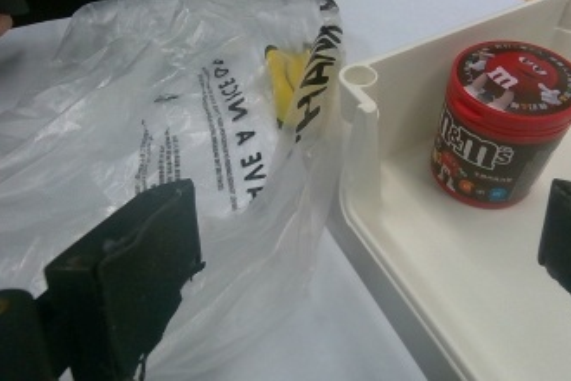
Q1. How wide do my fingers need to spread to hold the candy tub?
A1. 5.8 centimeters

Q2. how long is the candy tub actually, not in the image
A2. 9.3 centimeters

Q3. camera to the candy tub distance pls
A3. 17.4 centimeters

